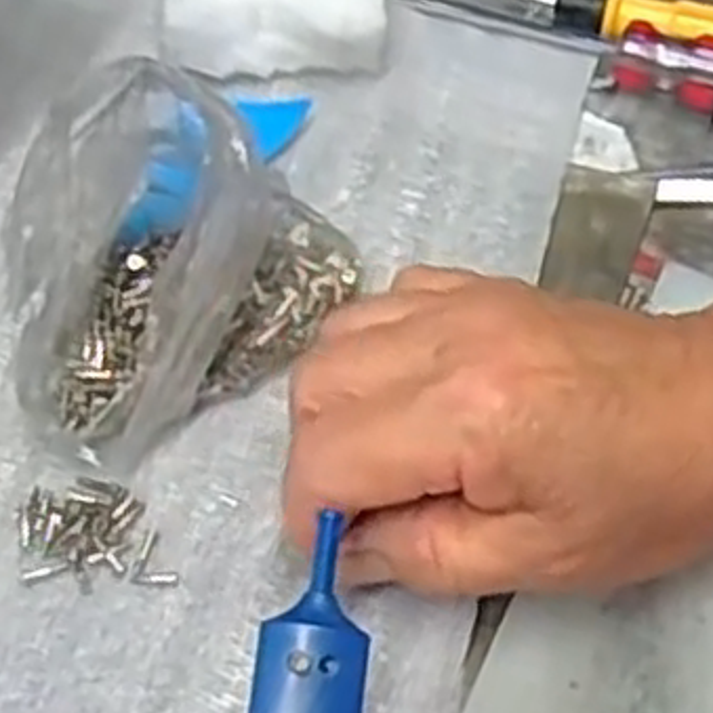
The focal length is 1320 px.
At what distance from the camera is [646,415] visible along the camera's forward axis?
259mm

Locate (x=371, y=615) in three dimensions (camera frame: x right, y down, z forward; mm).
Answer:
(3, 59, 298)

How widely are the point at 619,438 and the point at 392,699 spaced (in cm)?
7.9

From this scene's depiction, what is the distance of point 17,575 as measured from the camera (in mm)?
302

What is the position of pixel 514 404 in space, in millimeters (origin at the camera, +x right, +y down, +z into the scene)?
(31, 10, 255)

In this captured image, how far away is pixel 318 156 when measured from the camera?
368 mm

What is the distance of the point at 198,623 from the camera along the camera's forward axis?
0.296m

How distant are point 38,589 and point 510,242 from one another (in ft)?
0.485

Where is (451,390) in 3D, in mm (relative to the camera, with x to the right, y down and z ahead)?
(19, 7, 259)

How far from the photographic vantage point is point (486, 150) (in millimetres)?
368

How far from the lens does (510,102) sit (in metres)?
0.381

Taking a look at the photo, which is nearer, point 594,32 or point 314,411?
point 314,411

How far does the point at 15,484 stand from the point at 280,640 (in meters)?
0.099

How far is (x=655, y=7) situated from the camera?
15.49 inches

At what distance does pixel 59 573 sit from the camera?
0.302 metres

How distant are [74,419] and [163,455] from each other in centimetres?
2.2

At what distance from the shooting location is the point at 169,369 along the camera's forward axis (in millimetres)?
310

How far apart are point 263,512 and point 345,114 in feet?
0.397

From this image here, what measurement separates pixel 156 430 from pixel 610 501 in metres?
0.114
